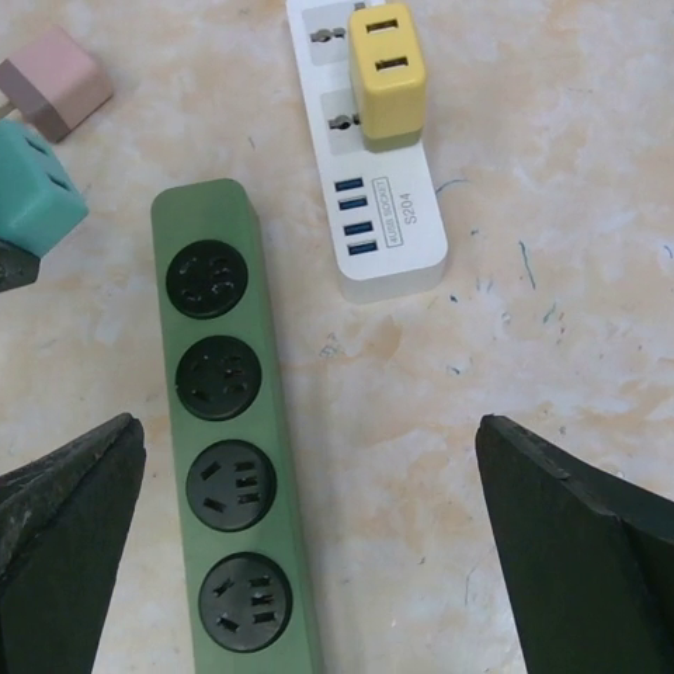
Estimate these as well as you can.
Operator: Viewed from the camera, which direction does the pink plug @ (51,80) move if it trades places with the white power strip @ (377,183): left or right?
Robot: right
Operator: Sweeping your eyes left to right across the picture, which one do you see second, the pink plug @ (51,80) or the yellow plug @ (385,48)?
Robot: the yellow plug
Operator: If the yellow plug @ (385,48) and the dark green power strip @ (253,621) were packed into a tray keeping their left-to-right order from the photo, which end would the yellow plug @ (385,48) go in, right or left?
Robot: right
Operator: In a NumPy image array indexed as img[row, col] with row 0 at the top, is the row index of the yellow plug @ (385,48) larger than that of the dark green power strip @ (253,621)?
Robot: no
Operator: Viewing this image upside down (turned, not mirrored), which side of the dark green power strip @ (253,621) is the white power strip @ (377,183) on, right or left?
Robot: left
